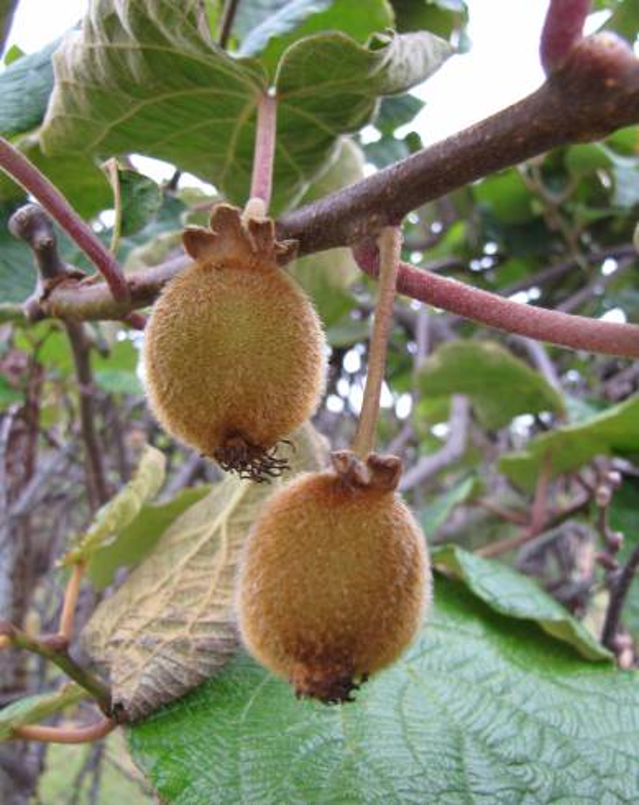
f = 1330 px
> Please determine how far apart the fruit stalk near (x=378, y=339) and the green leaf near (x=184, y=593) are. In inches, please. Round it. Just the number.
5
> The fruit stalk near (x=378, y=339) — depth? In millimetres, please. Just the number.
278
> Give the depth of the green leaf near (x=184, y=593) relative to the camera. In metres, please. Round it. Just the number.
0.37
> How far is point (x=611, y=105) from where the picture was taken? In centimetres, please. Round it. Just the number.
25
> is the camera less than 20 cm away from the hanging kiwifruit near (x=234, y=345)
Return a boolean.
false
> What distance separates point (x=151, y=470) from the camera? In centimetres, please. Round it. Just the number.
40
